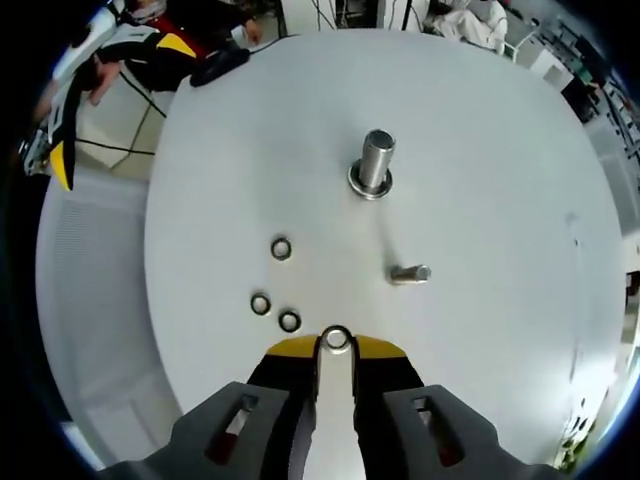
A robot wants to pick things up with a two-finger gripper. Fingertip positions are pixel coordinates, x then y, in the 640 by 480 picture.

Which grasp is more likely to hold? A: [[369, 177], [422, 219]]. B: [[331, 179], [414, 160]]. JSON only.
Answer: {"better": "B", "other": "finger_hits_object"}

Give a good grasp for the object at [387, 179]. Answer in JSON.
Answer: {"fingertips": [[345, 160], [401, 176]]}

